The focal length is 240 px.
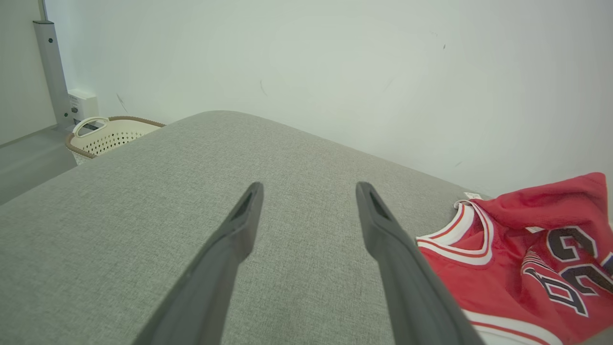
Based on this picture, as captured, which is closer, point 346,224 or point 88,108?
point 346,224

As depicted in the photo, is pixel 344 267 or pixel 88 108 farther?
pixel 88 108

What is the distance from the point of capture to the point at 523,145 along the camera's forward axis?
1.786ft

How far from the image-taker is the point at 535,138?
533 millimetres

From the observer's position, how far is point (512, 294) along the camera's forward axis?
8.34 inches

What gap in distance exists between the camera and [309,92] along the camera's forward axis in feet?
1.921

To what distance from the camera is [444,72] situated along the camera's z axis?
20.27 inches

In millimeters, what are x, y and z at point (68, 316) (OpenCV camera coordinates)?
(-147, 94, 137)

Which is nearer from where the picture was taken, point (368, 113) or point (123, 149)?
point (123, 149)

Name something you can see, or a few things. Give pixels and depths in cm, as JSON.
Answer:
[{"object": "jersey", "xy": [517, 258], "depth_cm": 25.5}, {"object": "basket", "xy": [108, 136], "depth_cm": 68.2}, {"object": "pale wall", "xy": [335, 72], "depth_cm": 55.5}]

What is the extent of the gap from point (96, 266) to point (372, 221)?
20.1cm

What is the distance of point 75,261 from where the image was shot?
0.164 meters

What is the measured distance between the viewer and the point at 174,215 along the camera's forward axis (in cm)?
21.3

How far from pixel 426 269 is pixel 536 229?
1.100 feet

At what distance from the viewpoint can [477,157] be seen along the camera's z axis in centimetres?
57.8

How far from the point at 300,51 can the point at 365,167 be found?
34.3cm

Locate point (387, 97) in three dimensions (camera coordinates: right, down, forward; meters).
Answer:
(0.202, -0.166, 0.558)

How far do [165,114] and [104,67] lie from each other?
22.1 cm
